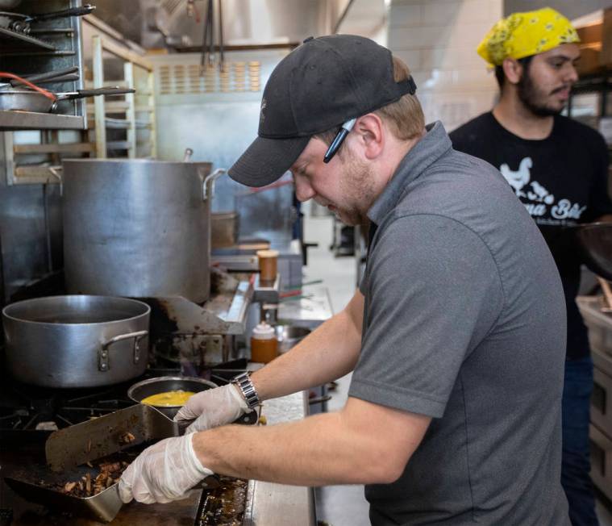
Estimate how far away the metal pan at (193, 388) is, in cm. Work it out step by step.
Edge pixels: (131, 399), (258, 409)
Actual span ~ 33.2 cm
Span in pixels = sqrt((258 - 131)**2 + (409 - 399)**2) = 127 px
Focal length ~ 640 px
Distance = focal length * actual span / span in pixels = 640 * 33.2 / 127 = 167.3 cm
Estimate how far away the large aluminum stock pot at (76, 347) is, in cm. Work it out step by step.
Edge pixels: (4, 341), (149, 341)
Actual span ~ 35.0 cm
Span in pixels = 149 - 4 = 145 px
Distance = focal length * actual span / span in pixels = 640 * 35.0 / 145 = 154.5 cm
